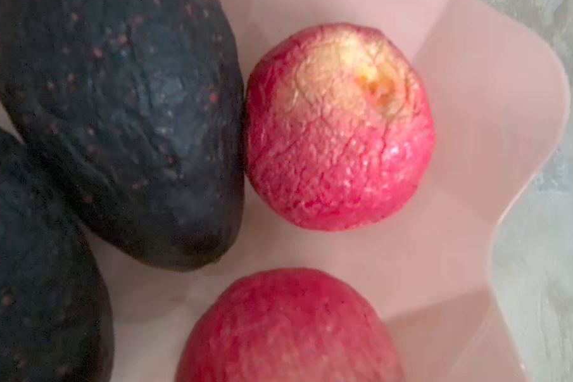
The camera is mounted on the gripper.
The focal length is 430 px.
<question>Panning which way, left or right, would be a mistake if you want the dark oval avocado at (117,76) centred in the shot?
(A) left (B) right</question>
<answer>B</answer>
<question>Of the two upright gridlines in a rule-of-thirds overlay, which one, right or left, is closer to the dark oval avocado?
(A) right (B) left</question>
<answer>B</answer>
